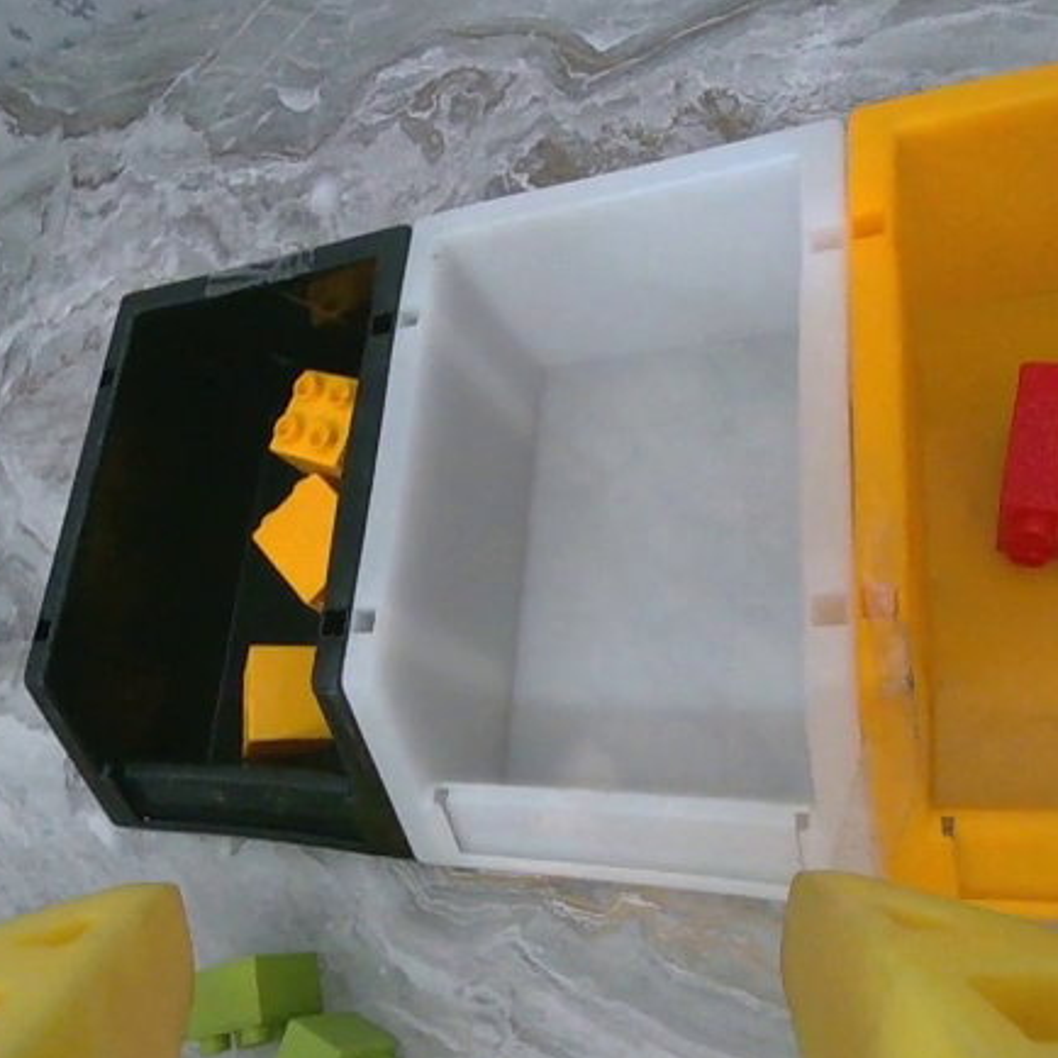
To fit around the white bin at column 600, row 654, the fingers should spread 0.119 meters.
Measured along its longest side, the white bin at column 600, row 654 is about 0.182 meters.
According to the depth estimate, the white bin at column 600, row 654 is 0.292 meters from the camera.
